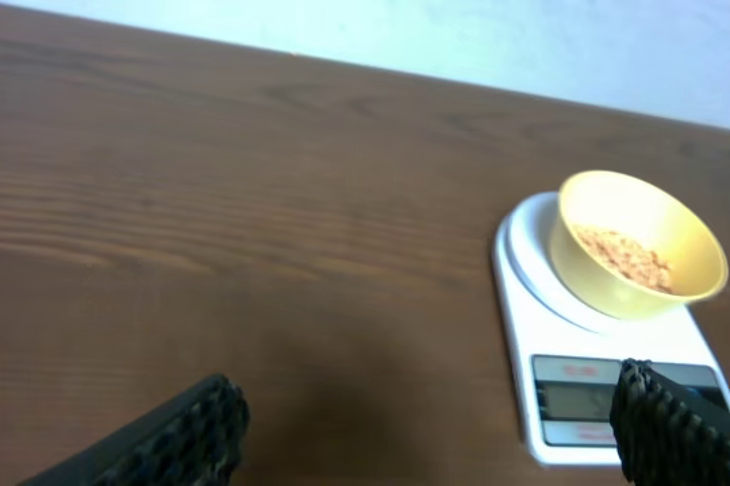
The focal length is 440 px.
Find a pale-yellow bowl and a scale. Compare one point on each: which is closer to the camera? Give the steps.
Pale-yellow bowl: pixel (610, 201), depth: about 34.6 cm
Scale: pixel (571, 343), depth: about 29.0 cm
Comparison: 29.0 < 34.6
Closer to the camera: scale
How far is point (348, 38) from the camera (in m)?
0.53
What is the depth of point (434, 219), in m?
0.38
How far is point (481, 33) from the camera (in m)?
0.54
